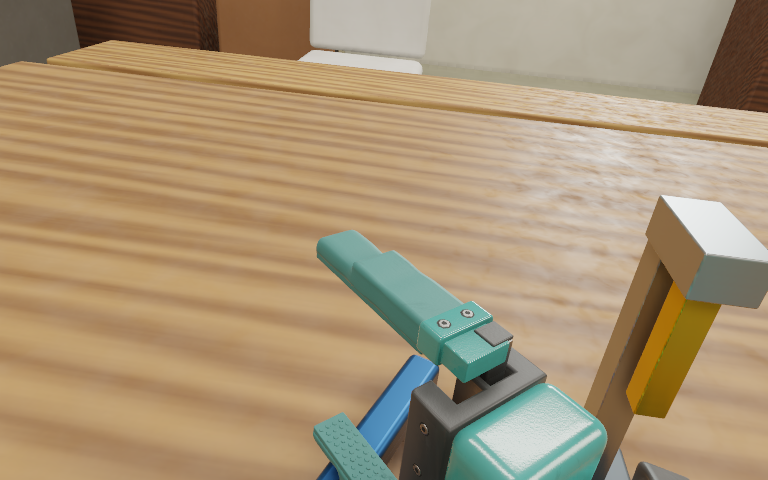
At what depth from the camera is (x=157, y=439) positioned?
0.328 meters

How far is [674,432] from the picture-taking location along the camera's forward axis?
0.366 metres

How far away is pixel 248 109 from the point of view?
3.012ft

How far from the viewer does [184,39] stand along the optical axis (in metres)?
3.473

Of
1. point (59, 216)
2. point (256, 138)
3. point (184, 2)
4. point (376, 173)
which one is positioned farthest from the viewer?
point (184, 2)

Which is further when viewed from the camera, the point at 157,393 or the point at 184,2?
the point at 184,2

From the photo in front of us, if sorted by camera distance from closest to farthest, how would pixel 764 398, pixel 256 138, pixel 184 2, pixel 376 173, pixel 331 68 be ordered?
pixel 764 398 < pixel 376 173 < pixel 256 138 < pixel 331 68 < pixel 184 2

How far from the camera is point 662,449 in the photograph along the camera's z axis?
0.353 m

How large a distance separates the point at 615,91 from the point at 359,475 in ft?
18.169

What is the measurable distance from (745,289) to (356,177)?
55.0 cm

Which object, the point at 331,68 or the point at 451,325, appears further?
the point at 331,68

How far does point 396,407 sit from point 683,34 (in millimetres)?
5882

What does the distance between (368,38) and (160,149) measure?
2362mm

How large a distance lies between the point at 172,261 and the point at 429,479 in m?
0.391

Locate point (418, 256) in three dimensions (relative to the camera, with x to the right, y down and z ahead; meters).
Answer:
(0.035, 0.017, 0.541)

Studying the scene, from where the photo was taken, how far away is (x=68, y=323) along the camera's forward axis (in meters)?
0.412

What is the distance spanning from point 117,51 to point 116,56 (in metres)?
0.087

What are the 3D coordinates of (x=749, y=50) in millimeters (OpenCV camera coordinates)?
(2791, -1447, 4024)

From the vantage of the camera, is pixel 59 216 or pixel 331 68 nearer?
pixel 59 216

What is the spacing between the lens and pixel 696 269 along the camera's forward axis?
0.187m

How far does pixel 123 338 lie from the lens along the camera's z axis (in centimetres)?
40.3

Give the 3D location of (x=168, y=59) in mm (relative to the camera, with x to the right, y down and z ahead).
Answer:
(-794, -665, 1942)

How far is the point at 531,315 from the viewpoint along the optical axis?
47.0 centimetres
